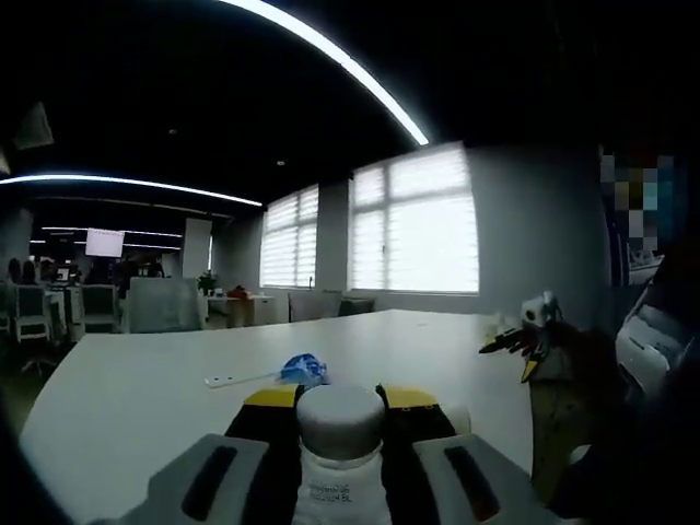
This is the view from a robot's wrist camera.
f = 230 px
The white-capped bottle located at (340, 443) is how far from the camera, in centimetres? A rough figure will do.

8cm

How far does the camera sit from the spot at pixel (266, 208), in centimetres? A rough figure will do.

479cm

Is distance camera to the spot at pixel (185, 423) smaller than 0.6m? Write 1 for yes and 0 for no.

1

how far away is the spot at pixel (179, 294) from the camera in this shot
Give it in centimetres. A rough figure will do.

117cm

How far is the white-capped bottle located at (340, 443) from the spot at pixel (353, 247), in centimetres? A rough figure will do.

321cm

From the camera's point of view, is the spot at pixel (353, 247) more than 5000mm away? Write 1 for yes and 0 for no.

0

